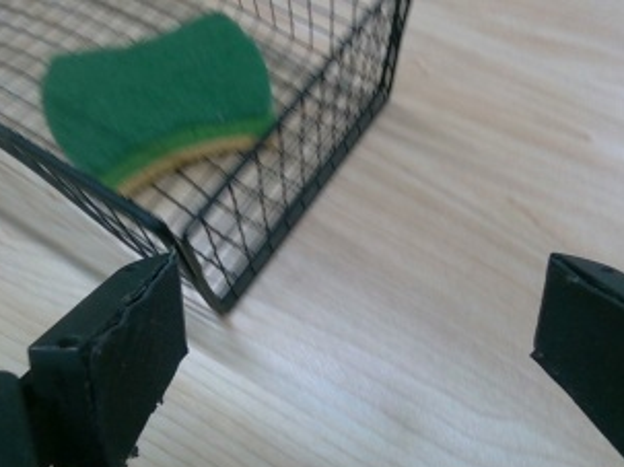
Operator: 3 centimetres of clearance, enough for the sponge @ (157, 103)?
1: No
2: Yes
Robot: 1
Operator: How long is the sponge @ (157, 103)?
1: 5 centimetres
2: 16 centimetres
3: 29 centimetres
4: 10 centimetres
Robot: 4
